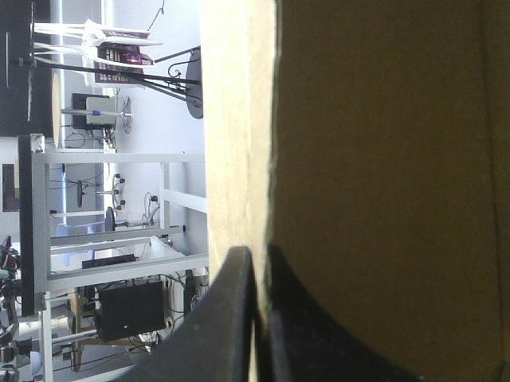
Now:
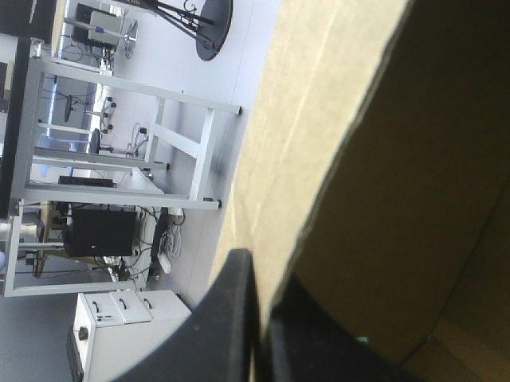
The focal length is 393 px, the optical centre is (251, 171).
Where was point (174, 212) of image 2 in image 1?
[198, 273]
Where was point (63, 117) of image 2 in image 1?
[76, 203]
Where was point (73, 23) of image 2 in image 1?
[71, 112]
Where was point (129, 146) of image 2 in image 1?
[144, 217]
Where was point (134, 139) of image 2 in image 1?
[147, 209]
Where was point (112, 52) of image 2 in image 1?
[112, 130]
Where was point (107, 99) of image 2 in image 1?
[115, 176]
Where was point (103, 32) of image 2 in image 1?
[100, 114]
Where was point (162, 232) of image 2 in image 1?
[191, 297]
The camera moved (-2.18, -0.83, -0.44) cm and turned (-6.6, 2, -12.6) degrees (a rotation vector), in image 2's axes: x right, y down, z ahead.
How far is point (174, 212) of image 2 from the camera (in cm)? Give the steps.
Same point in image 1: (198, 273)
Lens distortion: small
With the camera's turn undone = (198, 273) rotated by (6.6, -2, 12.6) degrees = (170, 212)
Shift in x = 170 - 174 = -4 px, too small to triangulate
Depth by eye ≈ 315.3 cm
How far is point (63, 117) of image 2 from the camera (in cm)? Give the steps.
Same point in image 1: (76, 203)
Lens distortion: small
With the camera's turn undone = (76, 203) rotated by (6.6, -2, 12.6) degrees = (61, 117)
Shift in x = 61 - 63 = -2 px, too small to triangulate
Depth by eye ≈ 509.0 cm
